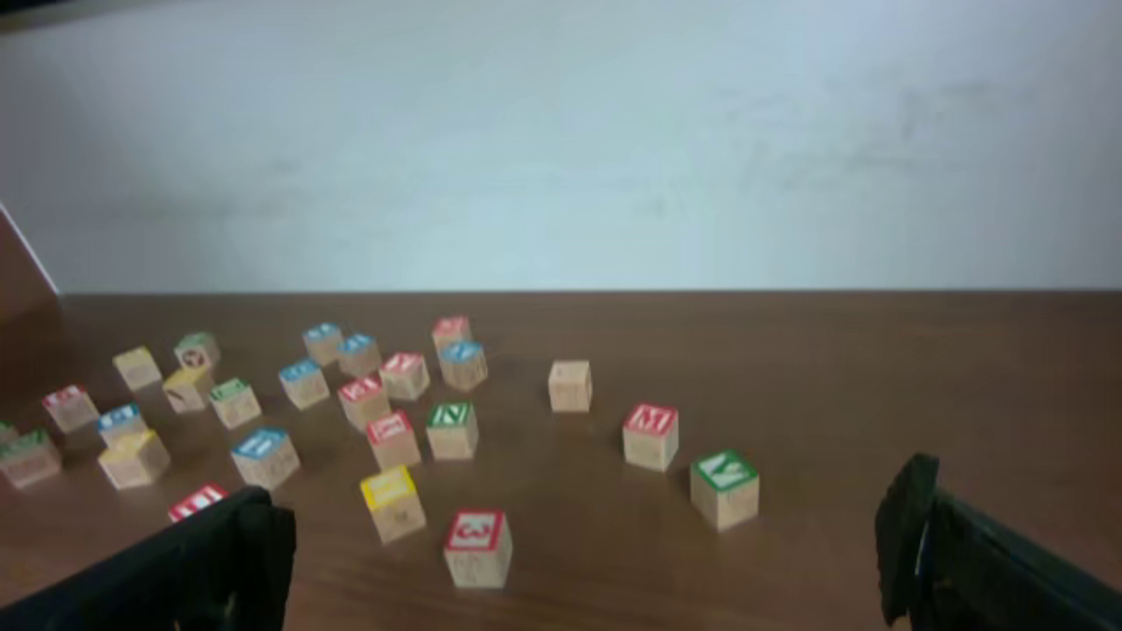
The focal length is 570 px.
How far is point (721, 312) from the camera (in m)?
0.58
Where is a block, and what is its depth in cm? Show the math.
Position in the image: (723, 474)
Endpoints: (724, 451), (724, 528)
Size in pixels = 528 - 451 = 77 px
True size ≈ 4.5 cm
Depth = focal length × true size / size in pixels = 570 × 4.5 / 77 = 33.3 cm
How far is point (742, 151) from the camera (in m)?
0.56
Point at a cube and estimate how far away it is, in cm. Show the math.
Position in the image: (391, 498)
Endpoints: (381, 474), (406, 534)
Size in pixels = √((406 - 381)² + (534 - 474)²) = 65 px
True size ≈ 4.2 cm
Depth = focal length × true size / size in pixels = 570 × 4.2 / 65 = 36.8 cm
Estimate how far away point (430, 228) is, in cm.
69.0
